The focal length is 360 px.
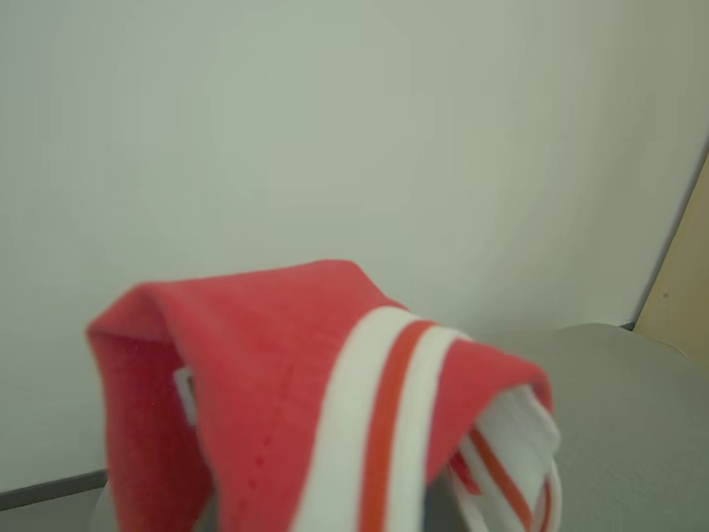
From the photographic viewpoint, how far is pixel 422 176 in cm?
76.8

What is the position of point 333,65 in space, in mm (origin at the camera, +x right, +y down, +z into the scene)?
(-36, -328, 620)

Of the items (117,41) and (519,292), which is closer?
(117,41)

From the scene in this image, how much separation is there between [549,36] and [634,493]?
79.7 cm

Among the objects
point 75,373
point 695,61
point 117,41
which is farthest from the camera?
point 695,61

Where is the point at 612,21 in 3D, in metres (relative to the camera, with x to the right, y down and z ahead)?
(0.537, -0.510, 0.830)

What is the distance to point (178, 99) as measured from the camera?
21.30 inches

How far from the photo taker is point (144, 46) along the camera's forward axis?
0.500 meters

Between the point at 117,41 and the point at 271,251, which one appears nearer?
the point at 117,41

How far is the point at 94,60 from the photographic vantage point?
1.576ft

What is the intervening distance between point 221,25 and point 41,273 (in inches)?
18.81

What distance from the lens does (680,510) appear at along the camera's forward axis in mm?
427

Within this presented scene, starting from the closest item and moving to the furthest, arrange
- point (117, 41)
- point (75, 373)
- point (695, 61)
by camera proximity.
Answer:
1. point (117, 41)
2. point (75, 373)
3. point (695, 61)

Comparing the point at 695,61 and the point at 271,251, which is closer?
the point at 271,251

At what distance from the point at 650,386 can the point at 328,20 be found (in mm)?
799

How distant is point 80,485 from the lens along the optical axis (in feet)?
2.264

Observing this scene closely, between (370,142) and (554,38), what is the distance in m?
0.433

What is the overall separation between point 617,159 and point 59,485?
4.971 ft

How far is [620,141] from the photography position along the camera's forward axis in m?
0.971

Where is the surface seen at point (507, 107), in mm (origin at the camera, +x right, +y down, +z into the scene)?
(305, -319, 793)

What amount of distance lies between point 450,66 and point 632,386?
640 millimetres

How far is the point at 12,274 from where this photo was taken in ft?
1.703

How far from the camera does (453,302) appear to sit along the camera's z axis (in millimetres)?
942
